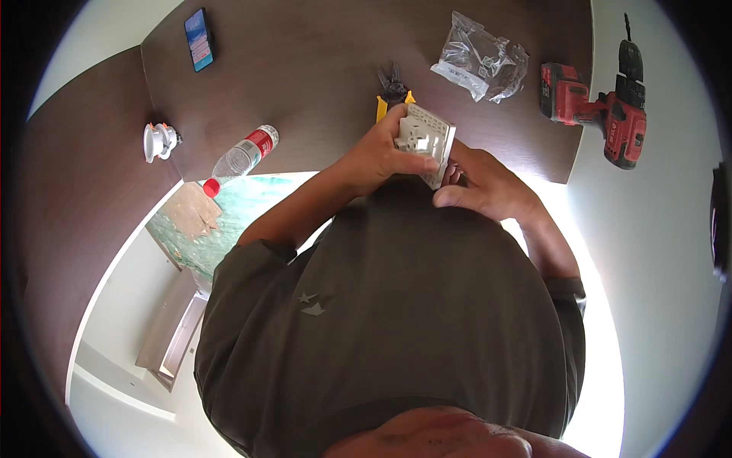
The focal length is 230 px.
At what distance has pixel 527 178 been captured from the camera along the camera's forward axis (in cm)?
44.4

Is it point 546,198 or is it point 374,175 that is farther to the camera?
point 546,198

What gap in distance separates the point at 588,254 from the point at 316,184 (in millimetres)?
531

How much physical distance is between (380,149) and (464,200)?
0.357 feet

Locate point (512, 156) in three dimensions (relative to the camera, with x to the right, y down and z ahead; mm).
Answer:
(303, -142, 424)

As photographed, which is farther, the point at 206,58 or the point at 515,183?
the point at 206,58

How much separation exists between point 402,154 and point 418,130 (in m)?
0.037

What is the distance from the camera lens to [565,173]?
40.6cm

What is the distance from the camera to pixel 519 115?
0.365m

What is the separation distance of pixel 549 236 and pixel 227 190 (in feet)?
7.045

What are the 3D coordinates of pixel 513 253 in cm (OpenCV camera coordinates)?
(17.7, 3.9, 25.3)

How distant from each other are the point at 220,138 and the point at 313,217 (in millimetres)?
459

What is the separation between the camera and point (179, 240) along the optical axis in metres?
2.804

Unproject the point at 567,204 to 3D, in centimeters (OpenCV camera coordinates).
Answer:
(46.9, -4.2, 41.3)

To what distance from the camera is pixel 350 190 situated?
28.9cm

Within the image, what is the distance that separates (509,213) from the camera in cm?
23.8

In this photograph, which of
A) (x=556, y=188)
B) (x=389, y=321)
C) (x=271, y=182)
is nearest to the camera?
(x=389, y=321)

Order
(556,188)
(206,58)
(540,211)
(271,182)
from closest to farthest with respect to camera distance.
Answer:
1. (540,211)
2. (206,58)
3. (556,188)
4. (271,182)

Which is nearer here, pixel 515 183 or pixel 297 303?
pixel 297 303

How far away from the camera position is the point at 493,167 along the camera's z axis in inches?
9.38

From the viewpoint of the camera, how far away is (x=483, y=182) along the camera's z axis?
232 mm

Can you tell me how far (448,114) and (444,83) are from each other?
0.207 ft

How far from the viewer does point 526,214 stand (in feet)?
0.766
